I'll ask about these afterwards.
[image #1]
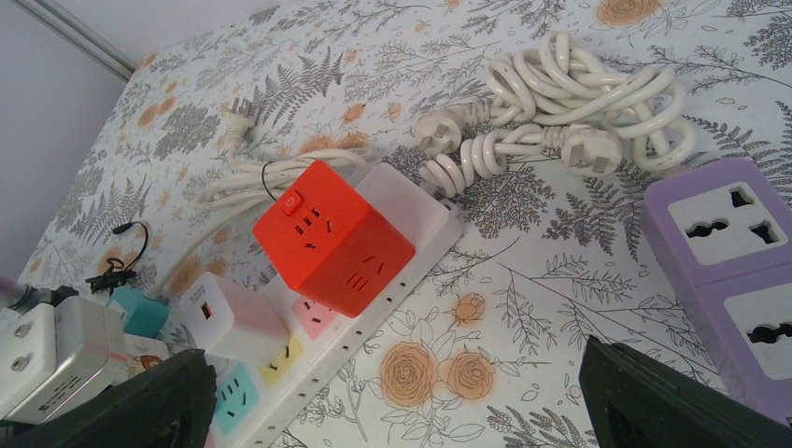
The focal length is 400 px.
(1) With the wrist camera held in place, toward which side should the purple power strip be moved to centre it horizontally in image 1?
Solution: Left.
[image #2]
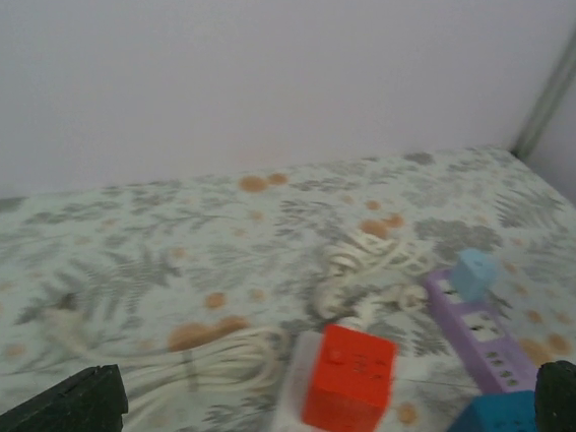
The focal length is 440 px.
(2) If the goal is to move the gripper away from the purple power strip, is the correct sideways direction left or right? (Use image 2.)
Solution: Left.
